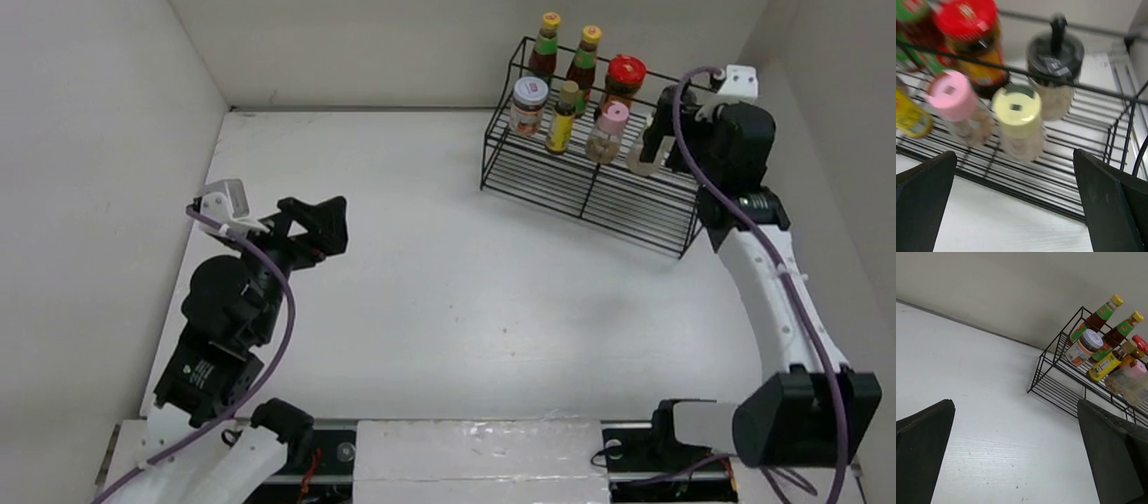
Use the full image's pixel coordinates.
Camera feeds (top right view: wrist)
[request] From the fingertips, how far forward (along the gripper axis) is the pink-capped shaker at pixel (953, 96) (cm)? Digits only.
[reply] 7.5
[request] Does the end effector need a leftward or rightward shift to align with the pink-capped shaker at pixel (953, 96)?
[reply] left
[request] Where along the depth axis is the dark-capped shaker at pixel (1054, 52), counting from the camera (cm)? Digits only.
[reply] 21.0
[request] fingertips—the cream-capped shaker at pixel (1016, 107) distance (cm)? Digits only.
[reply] 6.0
